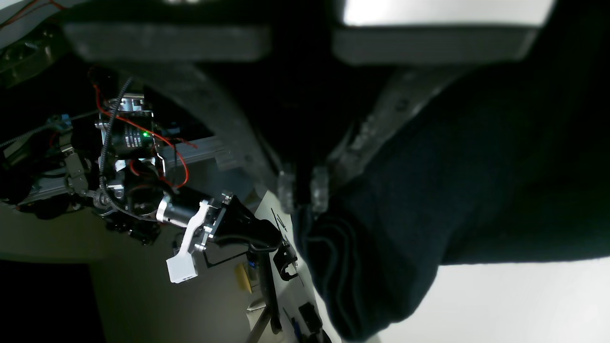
Which is closer to where the photo was taken from, the spot at pixel (275, 209) or the spot at pixel (587, 290)?
spot at pixel (587, 290)
Compute the depth of the spot at pixel (454, 272) in camera coordinates. Give it in millimetres.
190
What is the Euclidean distance between the spot at pixel (275, 209) and the spot at pixel (454, 272) (millimetres)?
567
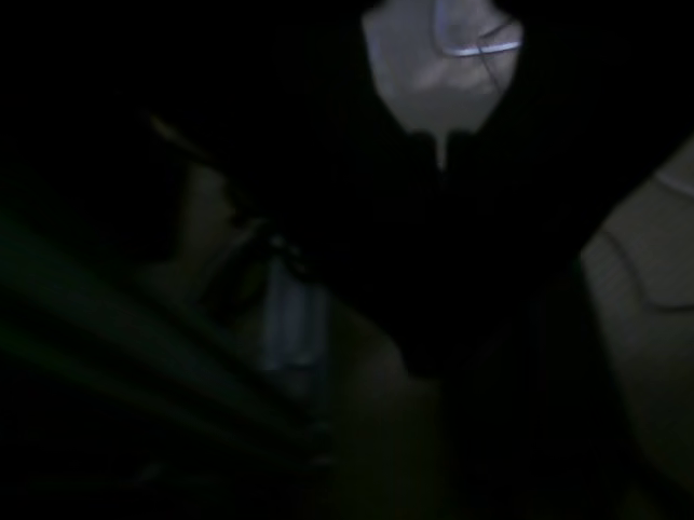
Compute the depth of the spot at pixel (231, 220) in camera coordinates. Give it in millimetres.
707
What is the Euclidean distance between the spot at pixel (231, 220) and the spot at pixel (686, 227) (millimetres)?
559
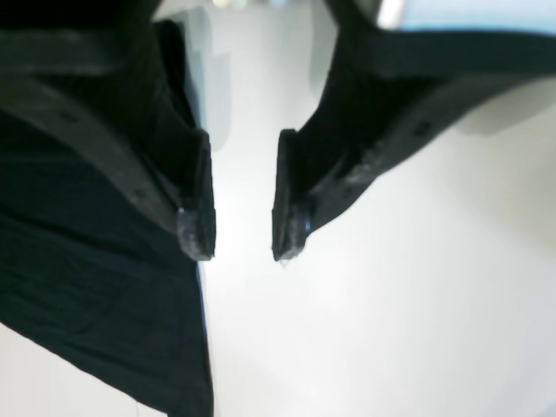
Compute the depth of the T-shirt near (18, 232) in camera coordinates. Give it in millimetres.
293
What is the Euclidean distance between the T-shirt near (18, 232) and the spot at pixel (104, 198) (millimetres)?
130
